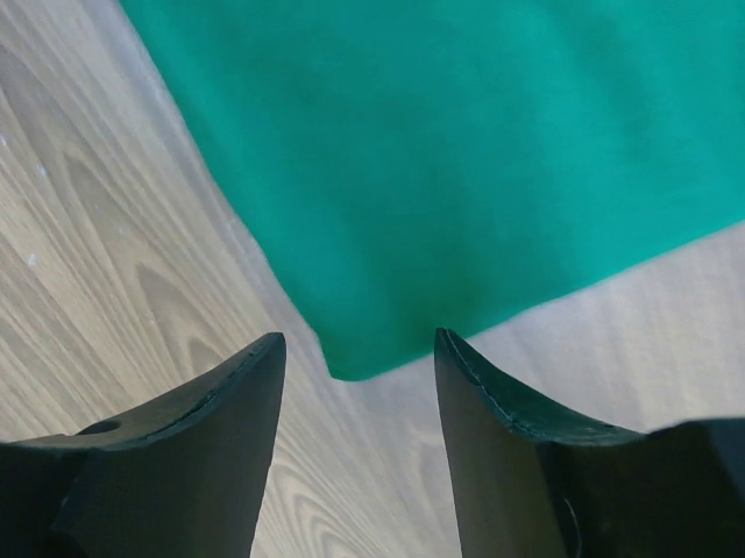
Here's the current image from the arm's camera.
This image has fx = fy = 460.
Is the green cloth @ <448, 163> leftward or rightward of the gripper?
right
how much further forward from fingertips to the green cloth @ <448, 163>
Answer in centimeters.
about 4.7 centimeters
